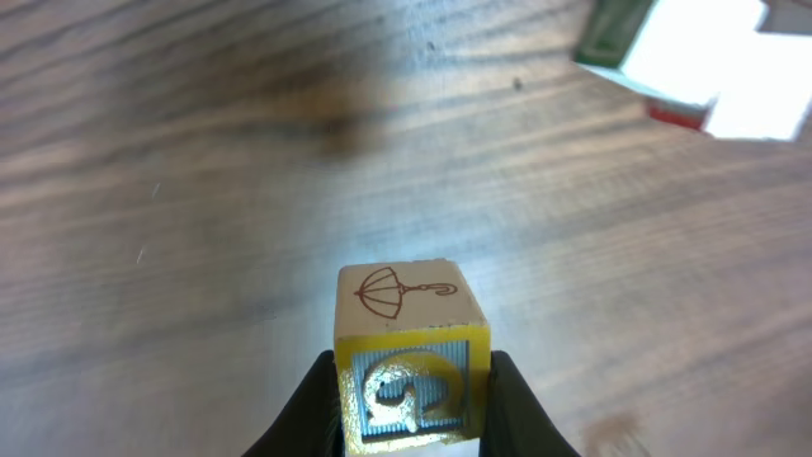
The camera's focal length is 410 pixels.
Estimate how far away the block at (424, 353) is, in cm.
7.8
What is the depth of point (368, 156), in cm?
14.5
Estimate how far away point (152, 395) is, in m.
0.18
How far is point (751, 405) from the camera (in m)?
0.24
